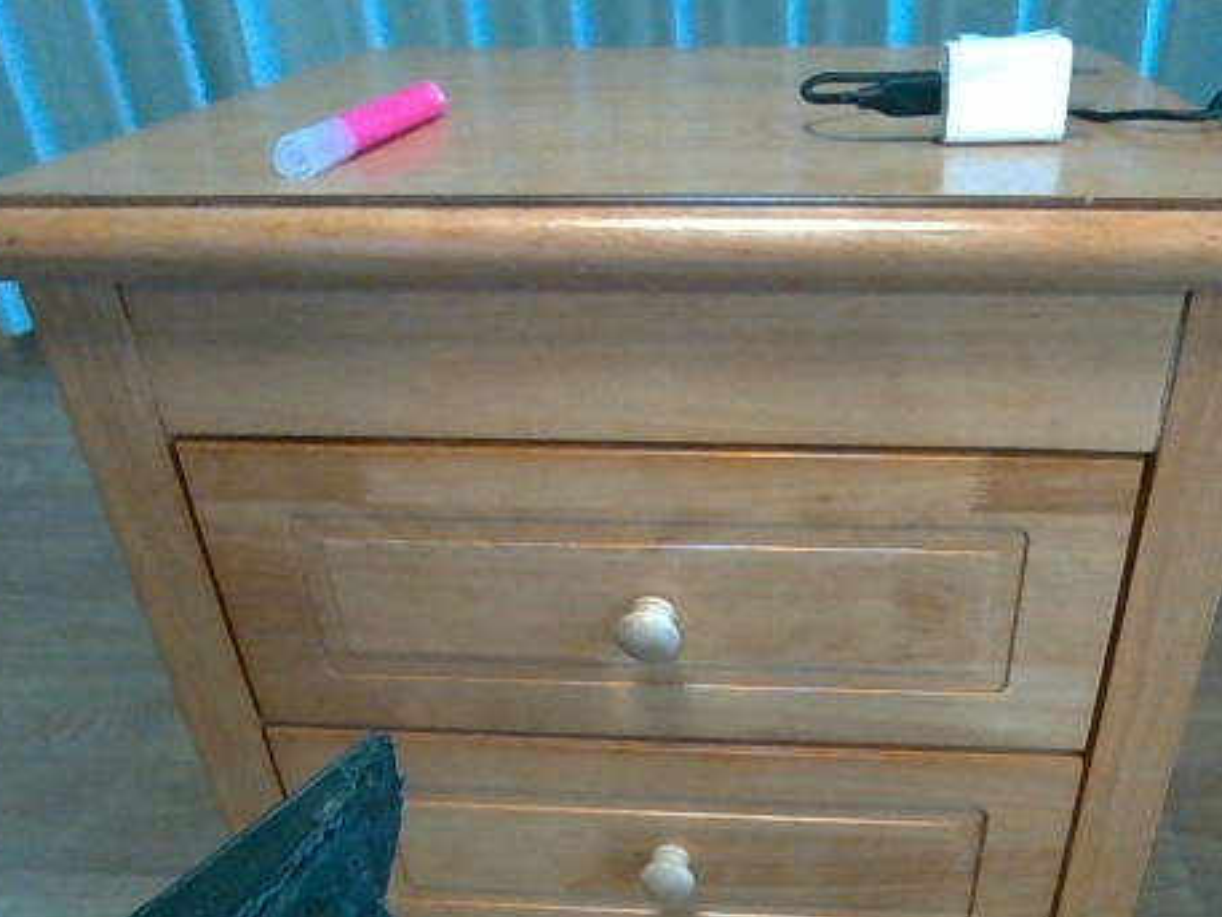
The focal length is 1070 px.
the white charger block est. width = 46mm
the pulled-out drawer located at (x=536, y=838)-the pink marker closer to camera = the pink marker
